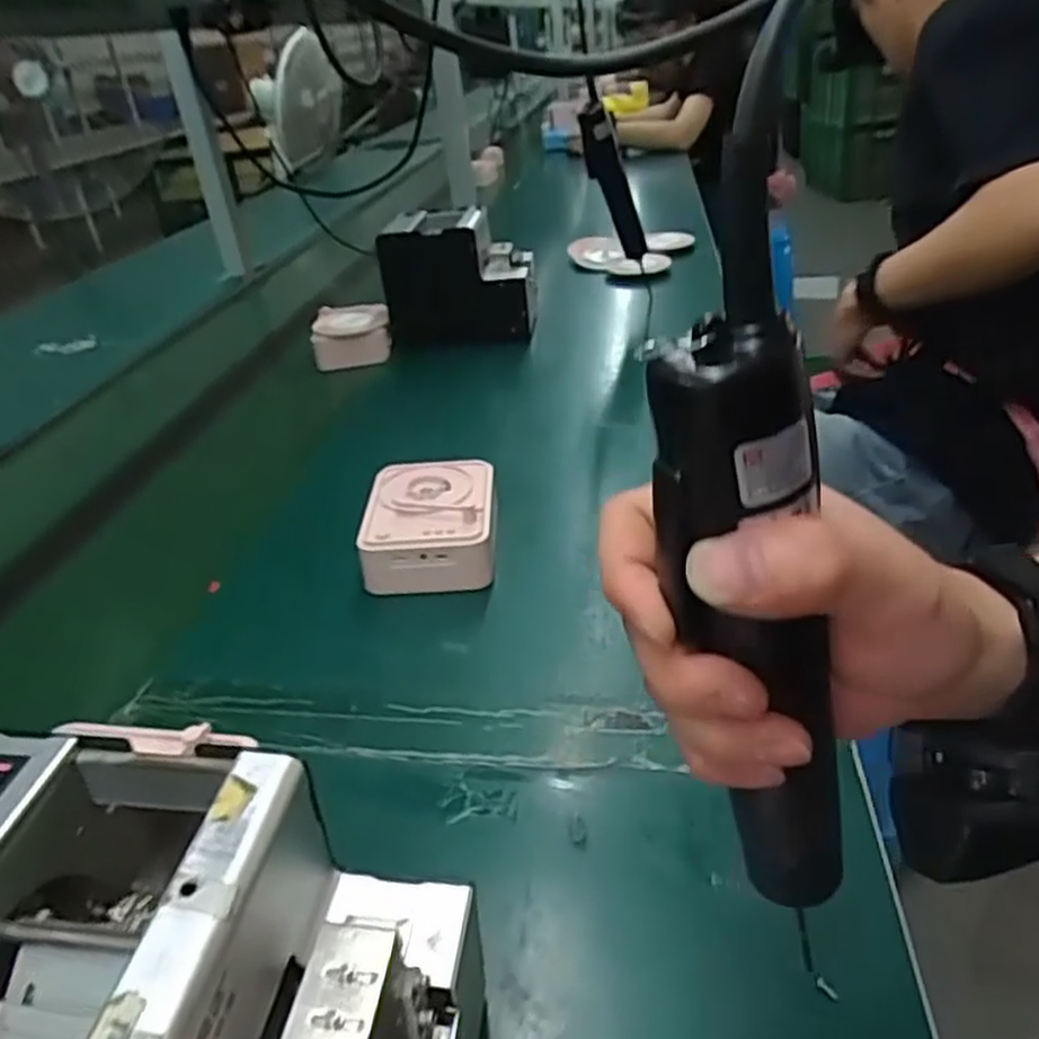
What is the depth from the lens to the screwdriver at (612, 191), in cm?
105.6
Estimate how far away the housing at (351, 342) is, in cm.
105.6
